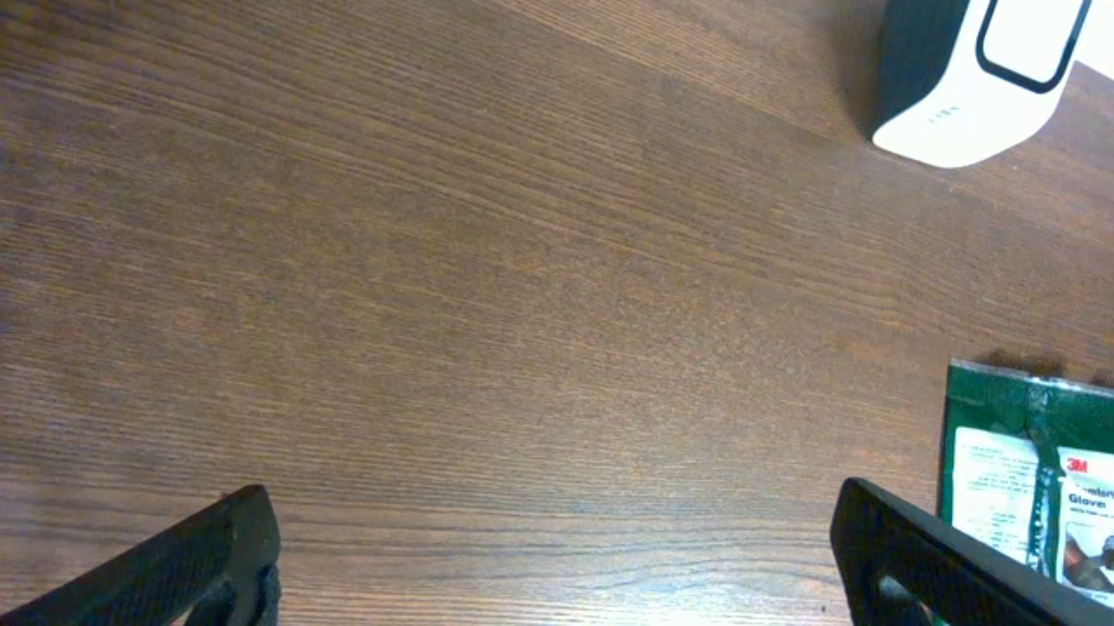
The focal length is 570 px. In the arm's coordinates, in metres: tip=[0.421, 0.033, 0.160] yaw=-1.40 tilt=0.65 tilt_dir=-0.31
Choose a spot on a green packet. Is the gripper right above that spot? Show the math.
Green packet: at (1027, 480)
Going straight down, the gripper lands at: (429, 425)
Offset right in the picture: about 0.377 m
Offset up in the picture: about -0.042 m
Picture right, in the arm's axes = (cos(yaw), sin(yaw)) = (cos(-1.40), sin(-1.40)) = (0.170, -0.985)
Picture up, in the arm's axes = (-sin(yaw), cos(yaw)) = (0.985, 0.170)
Move = offset right * picture right + offset up * picture up = 0.377 * (0.170, -0.985) + (-0.042) * (0.985, 0.170) = (0.023, -0.378) m
Target = tip + move = (0.421, 0.033) + (0.023, -0.378) = (0.444, -0.345) m
Length of the move = sqrt(0.023^2 + (-0.378)^2) = 0.379 m
Lined up (within 0.02 m)? 0.379 >= 0.02, so no
